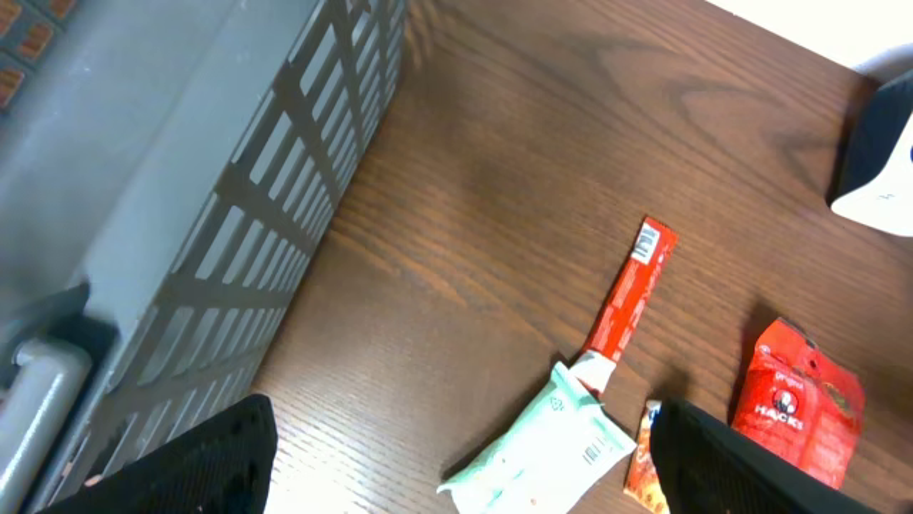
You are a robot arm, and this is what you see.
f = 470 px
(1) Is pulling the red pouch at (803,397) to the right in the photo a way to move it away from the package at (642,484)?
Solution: yes
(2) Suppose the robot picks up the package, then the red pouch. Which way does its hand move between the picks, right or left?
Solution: right
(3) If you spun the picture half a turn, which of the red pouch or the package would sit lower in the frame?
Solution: the red pouch
